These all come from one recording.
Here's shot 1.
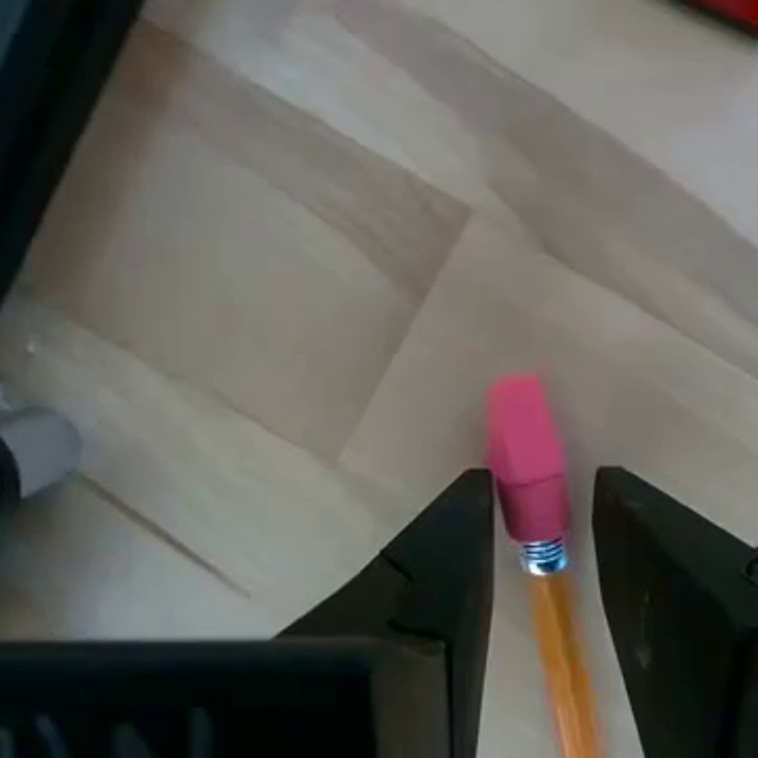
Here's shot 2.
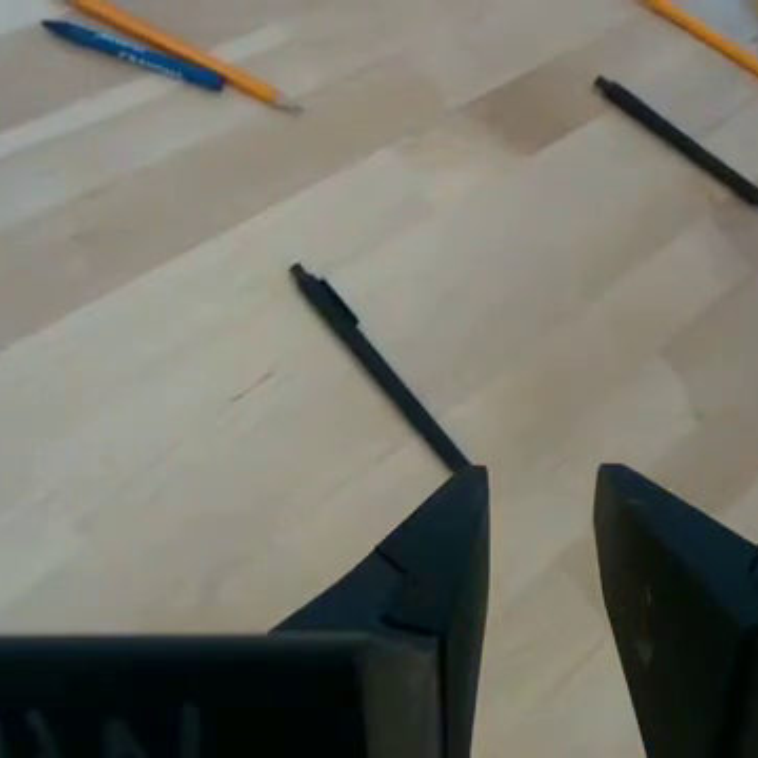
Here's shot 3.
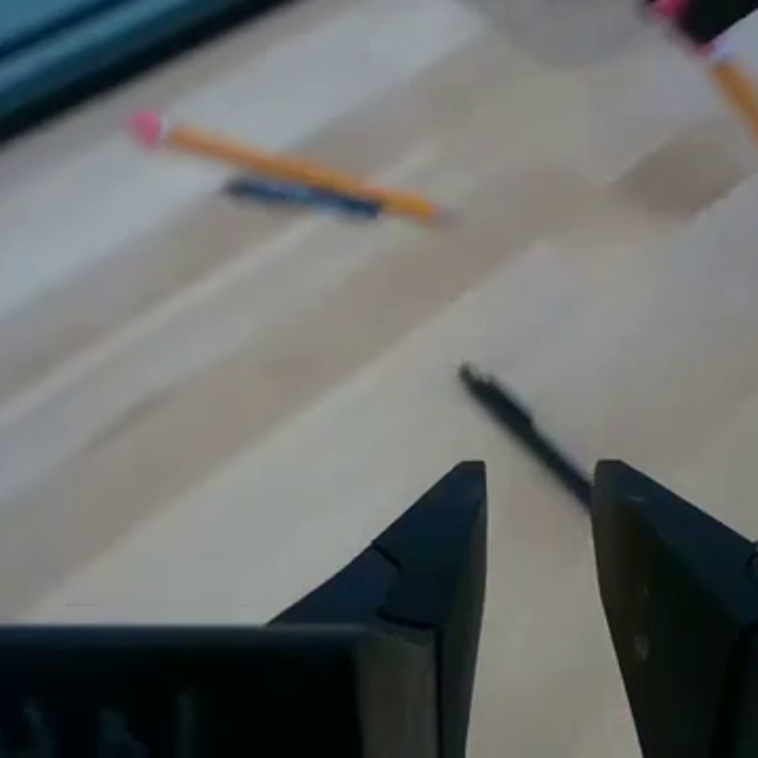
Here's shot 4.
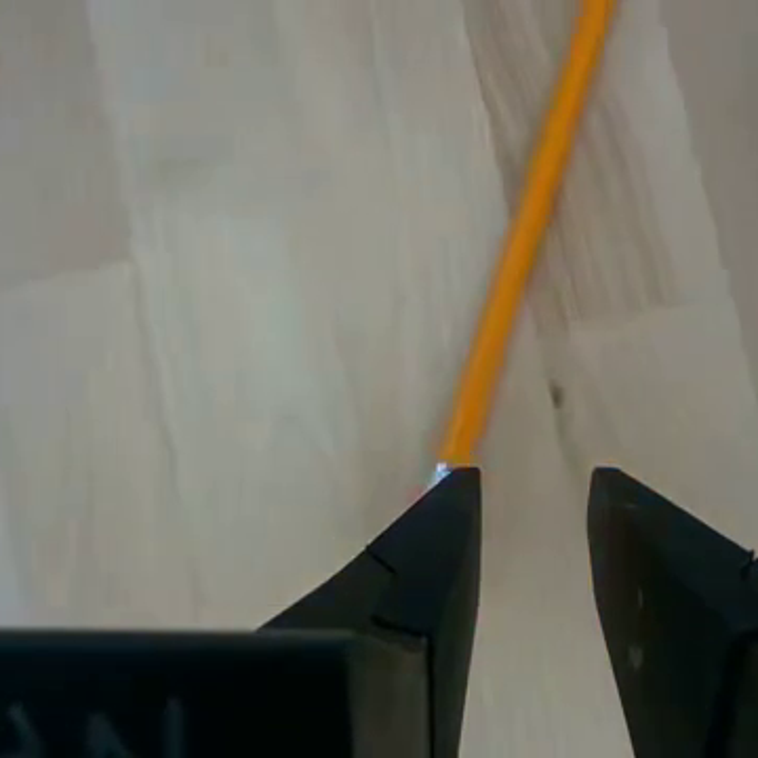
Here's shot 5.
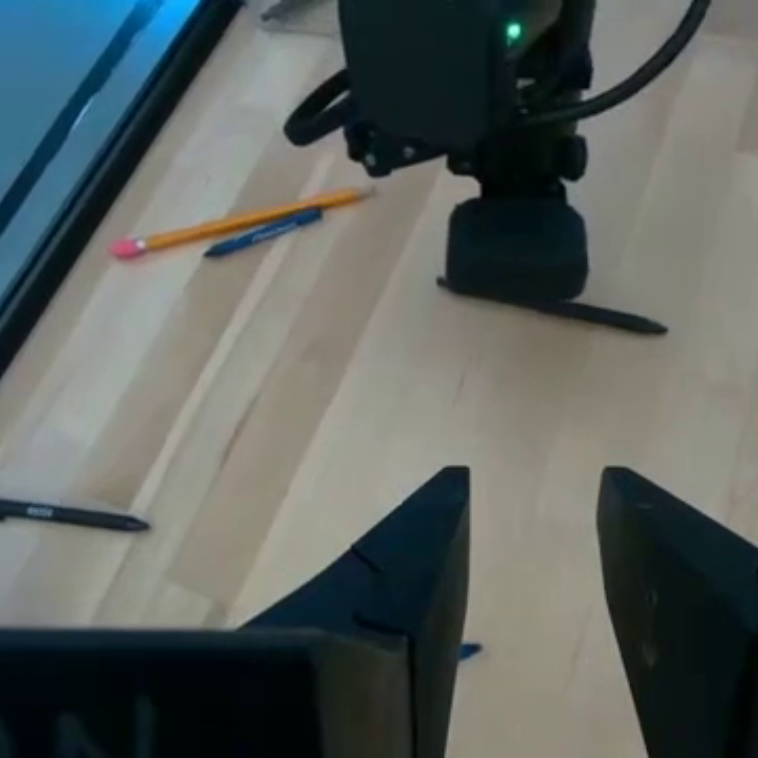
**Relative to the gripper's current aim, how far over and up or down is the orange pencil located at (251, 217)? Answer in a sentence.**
Move 174 millimeters to the left and 1 millimeter up.

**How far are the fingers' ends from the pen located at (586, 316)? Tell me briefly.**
About 317 millimeters straight-line.

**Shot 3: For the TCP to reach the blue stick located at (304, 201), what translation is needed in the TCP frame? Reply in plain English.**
108 millimeters to the left, 22 millimeters up and 297 millimeters forward from the fingertips.

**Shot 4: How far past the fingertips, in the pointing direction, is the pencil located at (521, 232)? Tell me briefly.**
Approx. 70 millimeters.

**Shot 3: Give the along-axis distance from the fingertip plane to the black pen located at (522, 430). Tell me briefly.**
Looks like 206 millimeters.

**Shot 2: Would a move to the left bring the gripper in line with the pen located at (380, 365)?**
Yes

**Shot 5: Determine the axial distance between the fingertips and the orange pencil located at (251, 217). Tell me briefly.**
405 millimeters forward.

